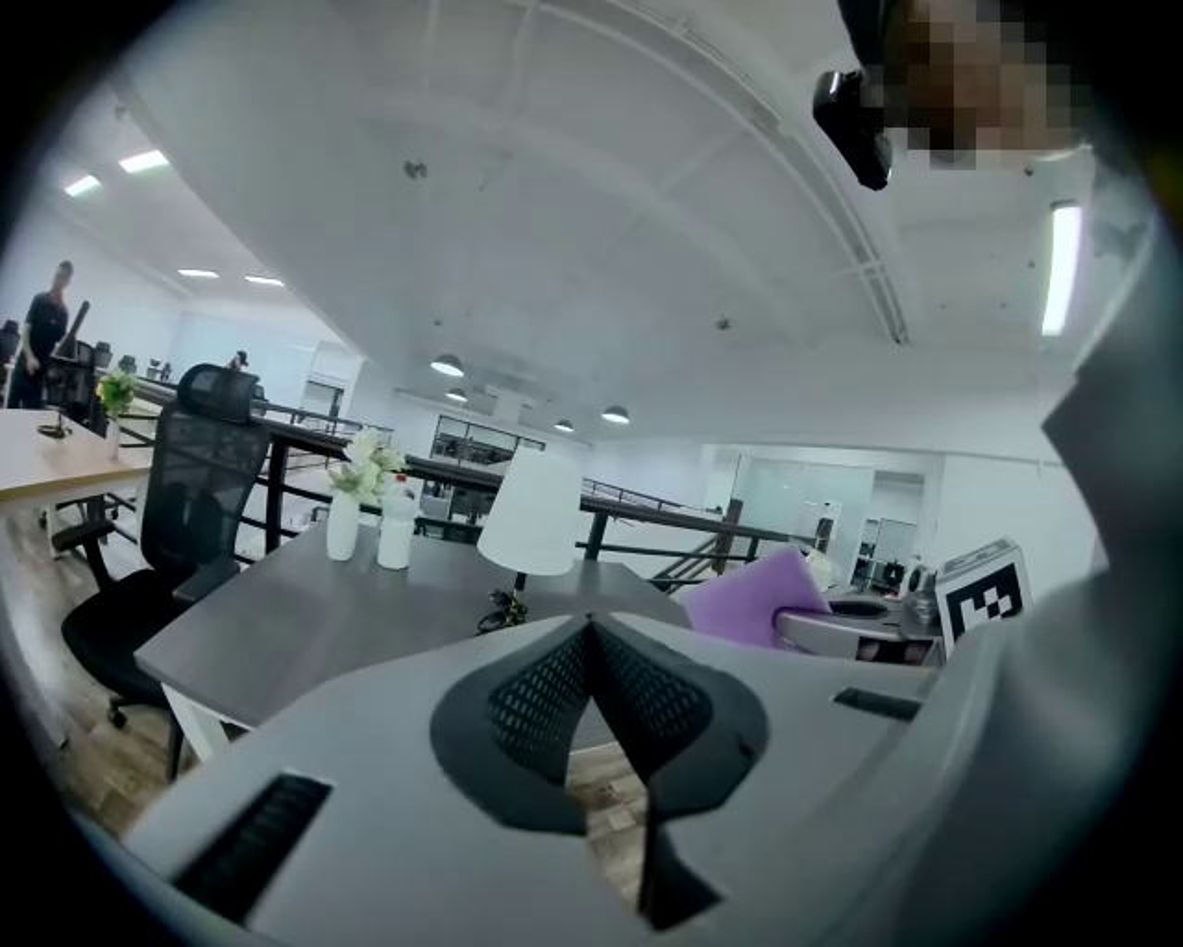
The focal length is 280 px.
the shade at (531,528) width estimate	13 cm
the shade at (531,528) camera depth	39 cm
